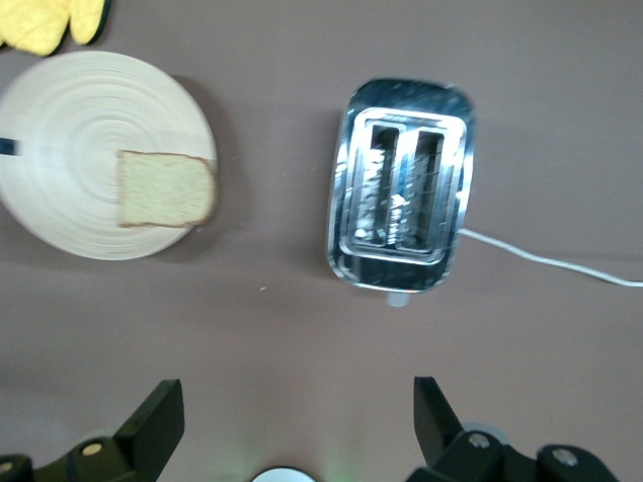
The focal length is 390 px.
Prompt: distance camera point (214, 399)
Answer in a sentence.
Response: It's 69.9 cm away.

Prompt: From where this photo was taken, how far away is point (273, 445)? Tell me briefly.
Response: 70.4 cm or so.

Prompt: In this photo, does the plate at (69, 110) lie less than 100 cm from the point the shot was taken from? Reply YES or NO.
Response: YES.

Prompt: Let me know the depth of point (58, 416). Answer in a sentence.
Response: The depth is 72.5 cm.

